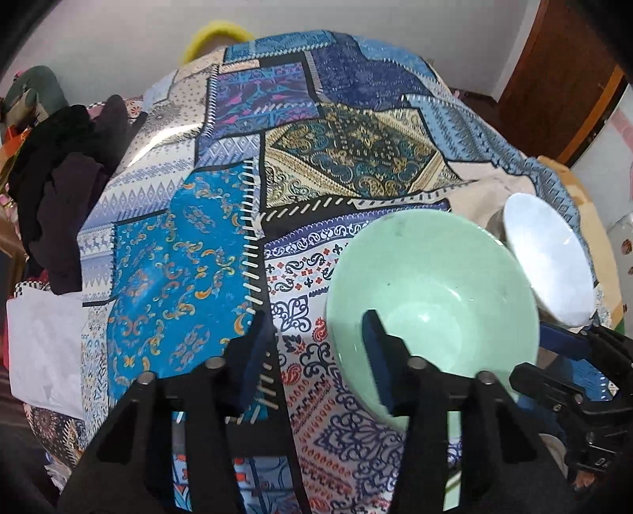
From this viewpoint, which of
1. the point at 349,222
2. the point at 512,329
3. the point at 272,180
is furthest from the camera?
the point at 272,180

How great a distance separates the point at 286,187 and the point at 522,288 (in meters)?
0.22

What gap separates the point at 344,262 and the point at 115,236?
34.1 centimetres

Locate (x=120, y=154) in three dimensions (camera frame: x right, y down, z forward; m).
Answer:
(-0.410, -0.212, 0.347)

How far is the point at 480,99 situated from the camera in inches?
57.50

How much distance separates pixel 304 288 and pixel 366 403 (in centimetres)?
10.3

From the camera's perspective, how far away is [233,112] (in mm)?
339

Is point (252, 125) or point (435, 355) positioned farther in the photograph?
point (252, 125)

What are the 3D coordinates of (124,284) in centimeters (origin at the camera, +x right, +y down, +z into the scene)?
(-24.9, 3.8, 24.1)

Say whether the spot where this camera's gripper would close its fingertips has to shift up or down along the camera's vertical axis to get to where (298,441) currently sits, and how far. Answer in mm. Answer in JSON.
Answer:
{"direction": "down", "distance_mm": 93}

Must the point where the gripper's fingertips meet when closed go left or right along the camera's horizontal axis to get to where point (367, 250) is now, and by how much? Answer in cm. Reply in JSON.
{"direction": "right", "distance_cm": 3.1}

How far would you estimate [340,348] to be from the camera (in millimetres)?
112

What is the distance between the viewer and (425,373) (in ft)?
0.23

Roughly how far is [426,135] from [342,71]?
8.10 inches

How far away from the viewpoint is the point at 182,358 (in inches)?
6.20

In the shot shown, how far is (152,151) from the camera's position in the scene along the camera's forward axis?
0.29 metres

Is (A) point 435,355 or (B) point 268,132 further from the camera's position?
(B) point 268,132

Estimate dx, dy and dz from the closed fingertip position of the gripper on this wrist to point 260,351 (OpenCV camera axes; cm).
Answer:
(-2.3, 0.5, -3.8)

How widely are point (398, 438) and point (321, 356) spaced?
8.2 centimetres

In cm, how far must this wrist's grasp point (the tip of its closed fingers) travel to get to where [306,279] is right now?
5.7

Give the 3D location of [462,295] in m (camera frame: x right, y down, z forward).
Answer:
(0.111, 0.030, 0.160)

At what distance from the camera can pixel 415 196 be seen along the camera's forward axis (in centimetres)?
21.9

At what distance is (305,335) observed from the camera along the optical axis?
169mm

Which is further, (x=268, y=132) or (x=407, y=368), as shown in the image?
(x=268, y=132)

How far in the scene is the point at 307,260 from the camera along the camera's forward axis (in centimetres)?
18.9

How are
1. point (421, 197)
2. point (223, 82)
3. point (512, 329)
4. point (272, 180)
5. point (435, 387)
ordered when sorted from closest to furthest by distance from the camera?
point (435, 387) → point (512, 329) → point (421, 197) → point (272, 180) → point (223, 82)

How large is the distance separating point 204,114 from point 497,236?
1.545 feet
